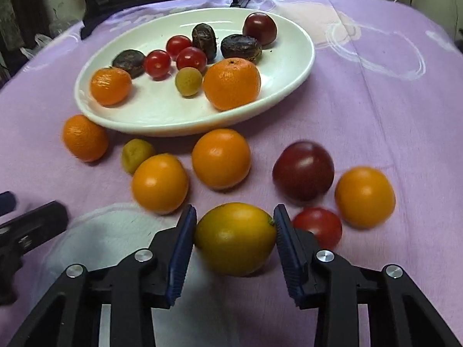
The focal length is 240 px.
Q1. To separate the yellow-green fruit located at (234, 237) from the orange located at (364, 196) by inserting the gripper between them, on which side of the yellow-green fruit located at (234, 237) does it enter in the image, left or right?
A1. right

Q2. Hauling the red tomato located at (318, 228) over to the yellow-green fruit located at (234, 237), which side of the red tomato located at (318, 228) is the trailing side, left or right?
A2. right

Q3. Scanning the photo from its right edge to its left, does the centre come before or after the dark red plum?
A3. after

